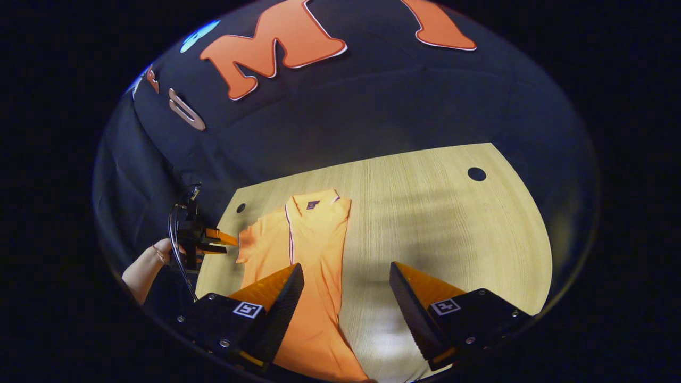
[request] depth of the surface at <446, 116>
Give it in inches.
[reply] around 13.4 in
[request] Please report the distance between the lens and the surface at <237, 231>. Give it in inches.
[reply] around 20.4 in
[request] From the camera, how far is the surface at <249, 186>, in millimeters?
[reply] around 715 mm
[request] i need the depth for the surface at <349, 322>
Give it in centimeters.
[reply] around 22.2 cm
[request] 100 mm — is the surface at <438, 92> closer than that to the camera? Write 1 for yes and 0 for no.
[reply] 0
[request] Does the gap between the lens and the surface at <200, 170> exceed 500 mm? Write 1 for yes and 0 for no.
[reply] 1
